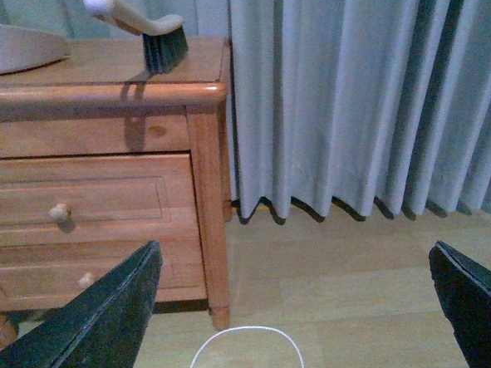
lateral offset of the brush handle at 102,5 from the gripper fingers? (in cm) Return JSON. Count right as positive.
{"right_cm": -17}
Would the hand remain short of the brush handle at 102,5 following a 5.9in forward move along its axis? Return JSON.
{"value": true}
